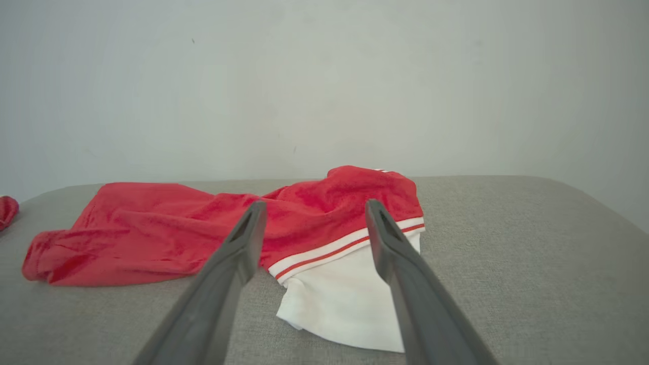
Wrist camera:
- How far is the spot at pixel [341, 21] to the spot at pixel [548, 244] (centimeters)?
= 49.2
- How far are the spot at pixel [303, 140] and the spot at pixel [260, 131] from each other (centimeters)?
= 10.5
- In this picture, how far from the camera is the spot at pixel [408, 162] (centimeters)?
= 58.9
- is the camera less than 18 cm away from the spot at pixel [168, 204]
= no
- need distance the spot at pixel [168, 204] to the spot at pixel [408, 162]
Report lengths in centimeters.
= 49.2
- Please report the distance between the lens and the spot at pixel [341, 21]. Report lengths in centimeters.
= 47.2
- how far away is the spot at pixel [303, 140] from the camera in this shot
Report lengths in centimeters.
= 59.1
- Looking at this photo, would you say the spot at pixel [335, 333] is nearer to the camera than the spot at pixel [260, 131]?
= yes
